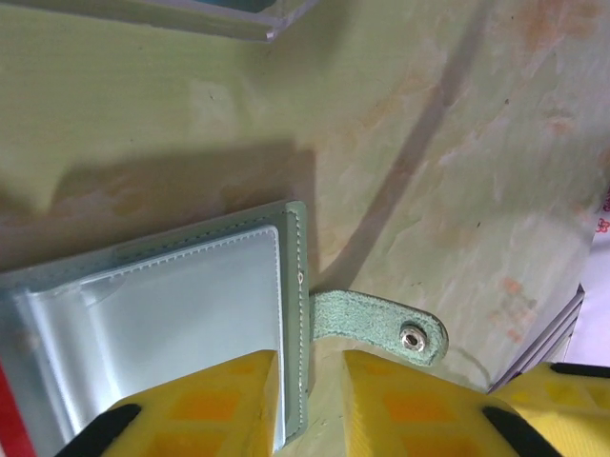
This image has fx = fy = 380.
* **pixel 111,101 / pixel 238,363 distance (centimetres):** 6
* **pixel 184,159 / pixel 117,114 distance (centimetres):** 2
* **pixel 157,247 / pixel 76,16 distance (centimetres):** 5
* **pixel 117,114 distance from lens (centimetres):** 8
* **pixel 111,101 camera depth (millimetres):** 82
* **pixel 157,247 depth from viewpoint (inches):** 4
